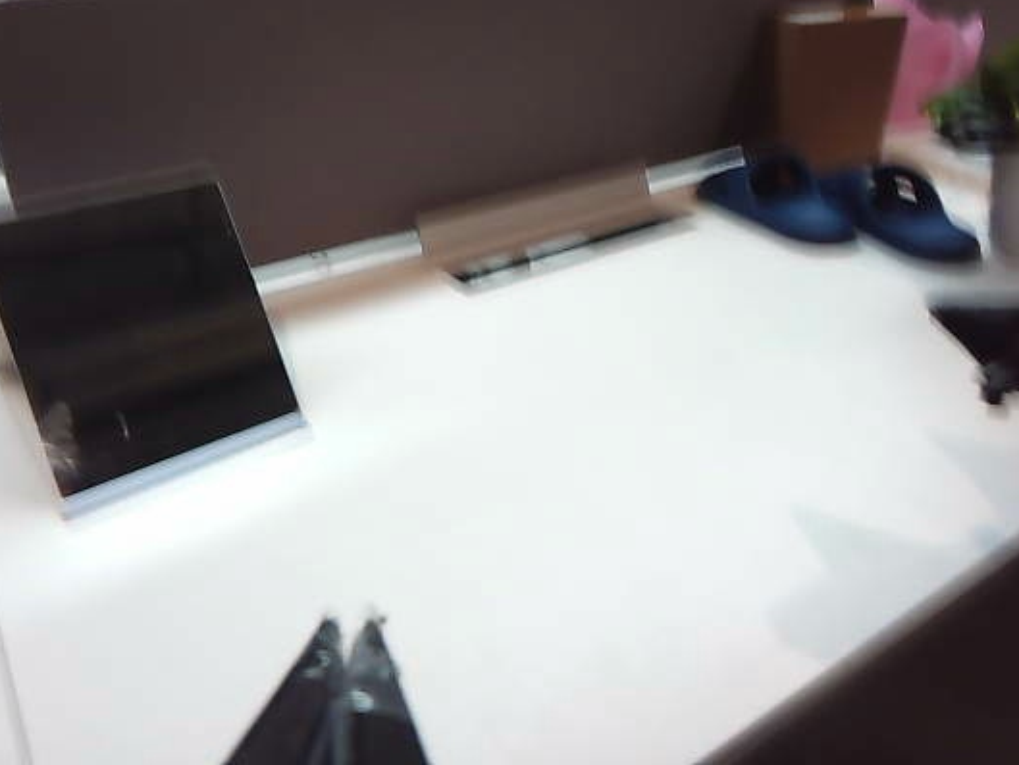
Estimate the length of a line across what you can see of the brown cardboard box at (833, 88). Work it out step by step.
Real span: about 16.5 cm
Opposite edges: (777, 88), (892, 88)
Span in the image = 892 - 777 = 115 px
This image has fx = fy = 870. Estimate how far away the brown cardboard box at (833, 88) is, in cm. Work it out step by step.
Distance from the camera = focal length * real span / span in the image = 870 * 16.5 / 115 = 124.8 cm
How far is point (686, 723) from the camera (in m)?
0.474
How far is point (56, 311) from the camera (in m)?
0.681
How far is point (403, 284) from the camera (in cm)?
100.4
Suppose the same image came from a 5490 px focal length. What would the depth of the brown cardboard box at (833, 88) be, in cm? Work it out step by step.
Distance from the camera = focal length * real span / span in the image = 5490 * 16.5 / 115 = 787.7 cm
